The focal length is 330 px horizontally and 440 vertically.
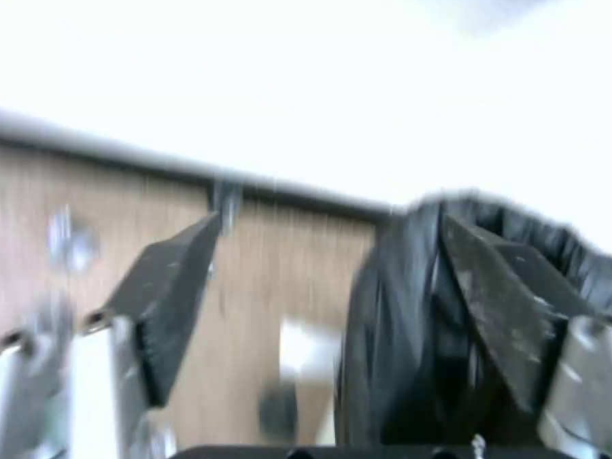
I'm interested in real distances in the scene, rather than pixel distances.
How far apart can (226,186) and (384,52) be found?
11.18 inches

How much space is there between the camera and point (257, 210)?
22.32 inches

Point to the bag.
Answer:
(400, 341)

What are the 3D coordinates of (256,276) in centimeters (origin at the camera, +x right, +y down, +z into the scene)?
(-7.5, 5.4, 50.6)

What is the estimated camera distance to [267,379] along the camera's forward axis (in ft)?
1.43

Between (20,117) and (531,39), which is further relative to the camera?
(20,117)

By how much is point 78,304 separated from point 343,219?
40.4cm

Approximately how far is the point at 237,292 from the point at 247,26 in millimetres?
268

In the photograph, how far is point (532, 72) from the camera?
414 millimetres

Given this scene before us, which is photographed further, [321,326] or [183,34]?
[321,326]

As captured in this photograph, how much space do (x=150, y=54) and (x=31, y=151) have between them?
0.27 metres

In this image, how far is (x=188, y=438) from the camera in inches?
15.17

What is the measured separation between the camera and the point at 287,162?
52.6 centimetres

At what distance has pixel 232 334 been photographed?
1.490ft

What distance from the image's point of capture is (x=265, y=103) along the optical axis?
462mm

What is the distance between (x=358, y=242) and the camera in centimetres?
58.4

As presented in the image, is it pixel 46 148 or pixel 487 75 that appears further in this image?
pixel 46 148

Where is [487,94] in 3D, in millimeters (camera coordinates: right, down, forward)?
(238, -133, 435)
